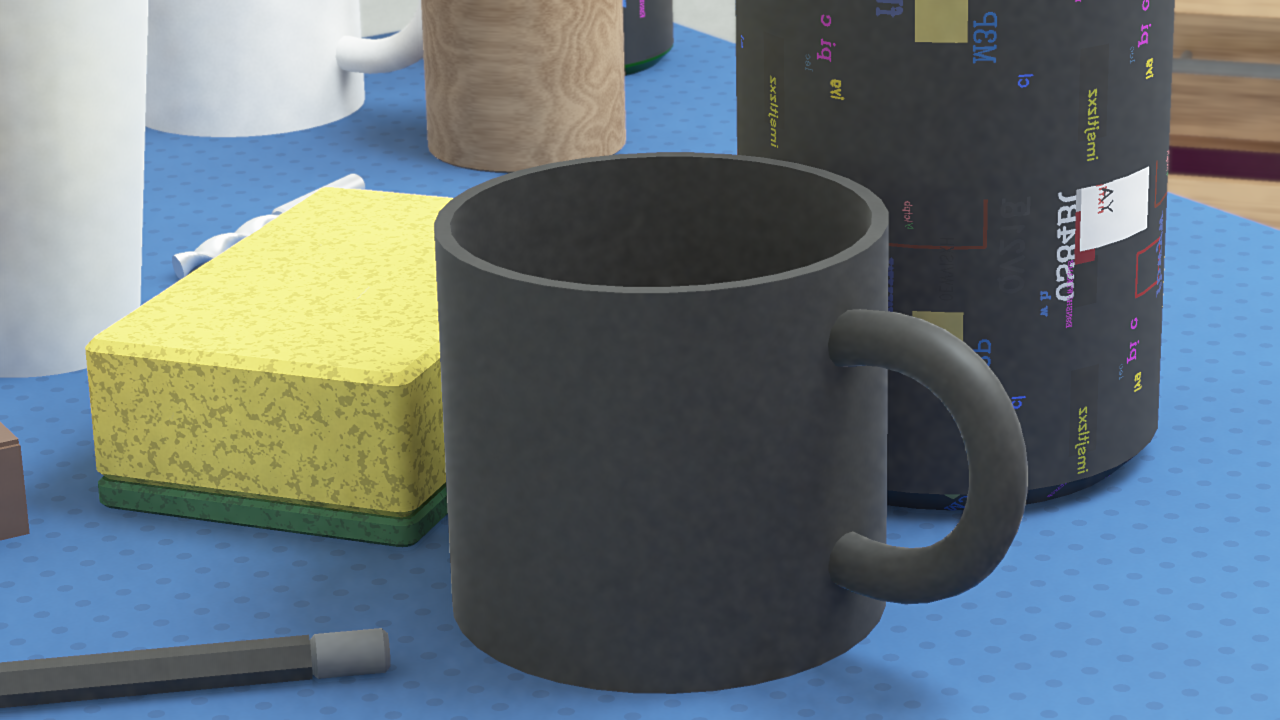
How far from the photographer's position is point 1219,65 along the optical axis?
7.160ft

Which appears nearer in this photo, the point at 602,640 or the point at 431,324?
the point at 602,640

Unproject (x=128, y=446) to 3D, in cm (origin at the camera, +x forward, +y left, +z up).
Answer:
(61.0, 10.3, -1.7)

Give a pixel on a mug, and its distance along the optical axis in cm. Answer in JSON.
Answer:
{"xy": [690, 422], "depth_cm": 51.7}

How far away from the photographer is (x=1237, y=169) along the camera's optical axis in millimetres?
2464

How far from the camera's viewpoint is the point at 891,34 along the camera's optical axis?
1.870ft

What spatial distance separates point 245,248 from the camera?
659mm

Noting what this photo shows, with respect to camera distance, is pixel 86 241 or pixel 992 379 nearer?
pixel 992 379

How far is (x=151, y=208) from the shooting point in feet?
2.653

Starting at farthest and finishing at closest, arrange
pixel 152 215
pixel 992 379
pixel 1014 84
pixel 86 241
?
pixel 152 215, pixel 86 241, pixel 1014 84, pixel 992 379

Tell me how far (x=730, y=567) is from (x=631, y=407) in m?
0.035

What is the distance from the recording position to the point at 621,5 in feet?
2.749

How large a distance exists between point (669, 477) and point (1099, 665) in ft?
0.286

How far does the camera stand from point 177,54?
865mm

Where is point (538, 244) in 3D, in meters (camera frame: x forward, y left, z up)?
(0.580, 0.019, 0.022)

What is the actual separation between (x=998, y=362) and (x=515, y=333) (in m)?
0.115

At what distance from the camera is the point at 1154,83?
591 mm

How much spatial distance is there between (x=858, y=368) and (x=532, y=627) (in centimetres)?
7.4
